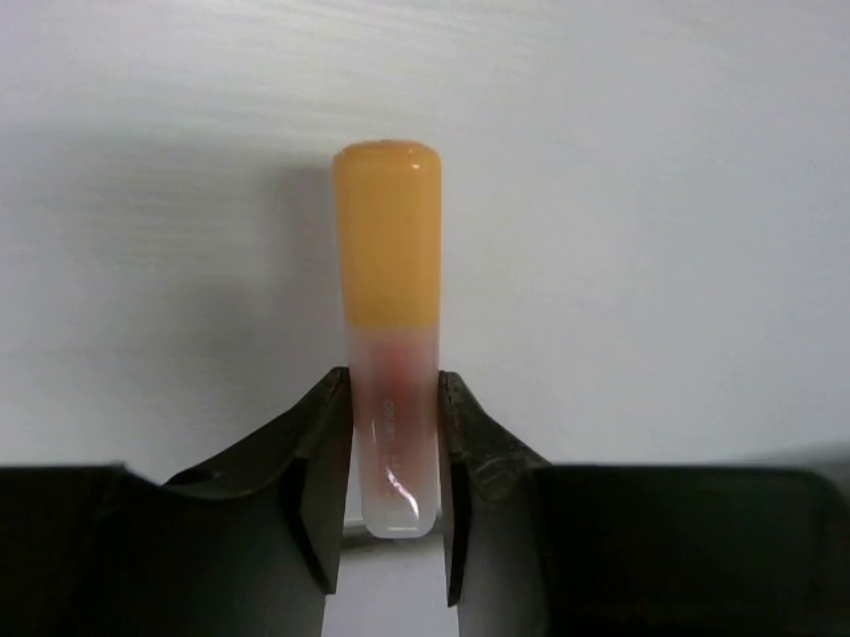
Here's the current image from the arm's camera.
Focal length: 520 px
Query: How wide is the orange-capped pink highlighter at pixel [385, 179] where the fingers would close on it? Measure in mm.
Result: 23 mm
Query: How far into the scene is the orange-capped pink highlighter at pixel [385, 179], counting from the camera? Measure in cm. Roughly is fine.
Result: 11 cm
